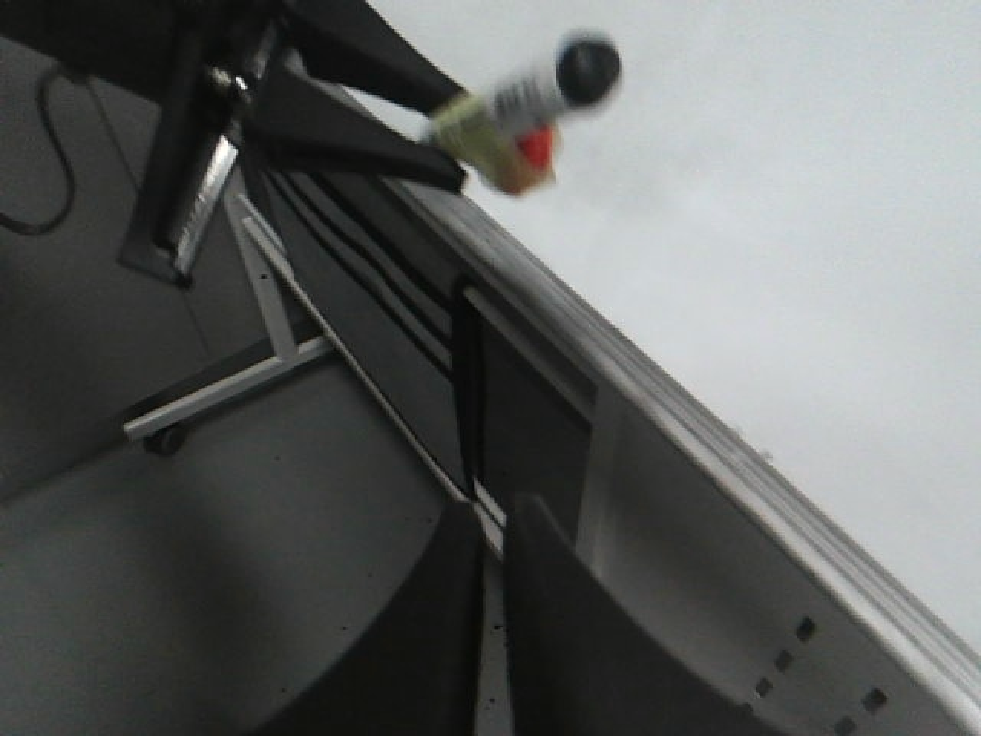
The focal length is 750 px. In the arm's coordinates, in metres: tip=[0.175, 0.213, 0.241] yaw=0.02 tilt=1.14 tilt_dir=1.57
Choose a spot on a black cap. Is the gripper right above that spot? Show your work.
Black cap: pixel (590, 60)
Where the gripper would land: (501, 556)
Offset right in the image ≈ 0.025 m
Offset up in the image ≈ 0.121 m
Image right, in the arm's axes = (cos(yaw), sin(yaw)) = (cos(0.02), sin(0.02)) = (1.000, 0.020)
Image up, in the arm's axes = (-sin(yaw), cos(yaw)) = (-0.020, 1.000)
Move = offset right × image right + offset up × image up = 0.025 × (1.000, 0.020) + 0.121 × (-0.020, 1.000) = (0.023, 0.121) m
New position = tip + move = (0.175, 0.213) + (0.023, 0.121) = (0.198, 0.334) m
Length of the move = √(0.023² + 0.121²) = 0.123 m
Lined up (within 0.02 m)? 0.123 ≥ 0.02, so no
